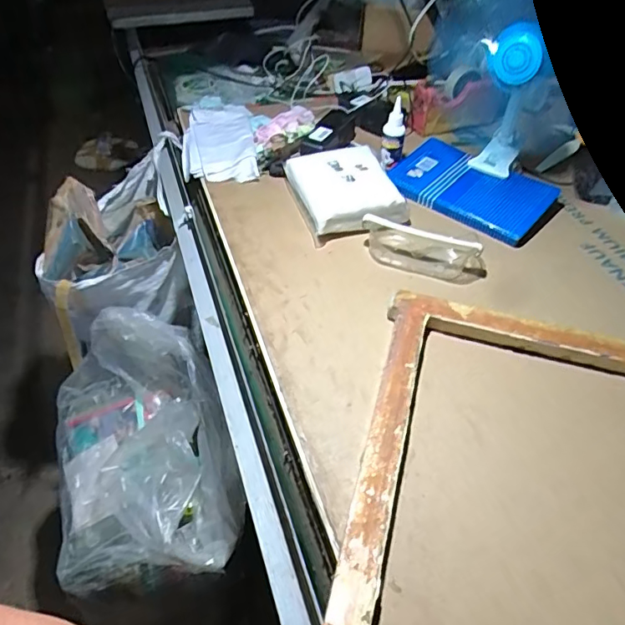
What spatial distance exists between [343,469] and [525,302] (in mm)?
417

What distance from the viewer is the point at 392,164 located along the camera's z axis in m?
1.01

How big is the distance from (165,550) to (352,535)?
33.1 centimetres

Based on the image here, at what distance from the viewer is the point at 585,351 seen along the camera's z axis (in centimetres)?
67.6

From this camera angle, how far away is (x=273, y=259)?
32.62 inches

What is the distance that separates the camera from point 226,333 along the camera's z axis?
0.78m

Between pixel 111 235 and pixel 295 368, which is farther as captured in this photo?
pixel 111 235

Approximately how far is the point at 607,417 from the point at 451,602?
298mm

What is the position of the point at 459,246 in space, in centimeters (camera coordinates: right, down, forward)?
(23.7, -10.6, 82.0)

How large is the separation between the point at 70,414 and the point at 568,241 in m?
0.95

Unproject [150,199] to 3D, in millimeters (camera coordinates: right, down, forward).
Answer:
(-363, -254, 1139)

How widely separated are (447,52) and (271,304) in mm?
952

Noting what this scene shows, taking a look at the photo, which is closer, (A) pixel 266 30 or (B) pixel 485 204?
(B) pixel 485 204

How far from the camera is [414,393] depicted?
0.63 meters

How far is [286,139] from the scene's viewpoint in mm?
1074

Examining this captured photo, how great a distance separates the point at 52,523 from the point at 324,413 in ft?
3.67

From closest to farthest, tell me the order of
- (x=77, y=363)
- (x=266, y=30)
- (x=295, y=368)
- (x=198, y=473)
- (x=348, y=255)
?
(x=295, y=368) < (x=198, y=473) < (x=348, y=255) < (x=77, y=363) < (x=266, y=30)

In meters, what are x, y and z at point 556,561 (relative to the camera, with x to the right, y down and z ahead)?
(0.244, 0.249, 0.507)

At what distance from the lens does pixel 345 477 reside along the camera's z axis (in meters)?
0.56

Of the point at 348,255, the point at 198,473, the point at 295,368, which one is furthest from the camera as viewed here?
the point at 348,255

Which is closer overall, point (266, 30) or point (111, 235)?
point (111, 235)

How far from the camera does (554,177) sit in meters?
1.02

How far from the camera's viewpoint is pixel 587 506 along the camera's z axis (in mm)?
542
